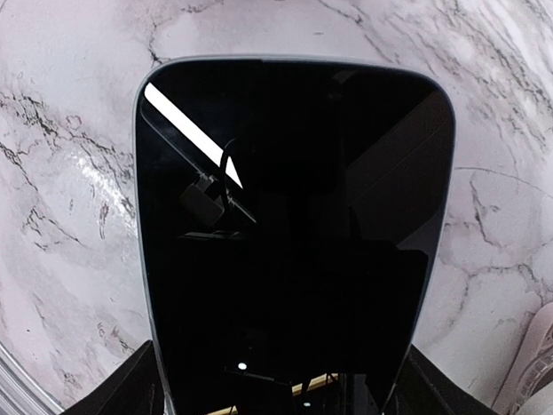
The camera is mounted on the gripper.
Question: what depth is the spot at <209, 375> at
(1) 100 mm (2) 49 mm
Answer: 1

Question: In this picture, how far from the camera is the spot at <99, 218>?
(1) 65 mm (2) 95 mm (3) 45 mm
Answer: 2

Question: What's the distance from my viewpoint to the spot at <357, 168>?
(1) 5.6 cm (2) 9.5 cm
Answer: 2

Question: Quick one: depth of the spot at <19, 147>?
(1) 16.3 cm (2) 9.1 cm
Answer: 2

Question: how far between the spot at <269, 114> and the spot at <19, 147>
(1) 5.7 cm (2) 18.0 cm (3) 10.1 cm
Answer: 3

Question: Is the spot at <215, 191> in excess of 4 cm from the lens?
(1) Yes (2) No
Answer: 1

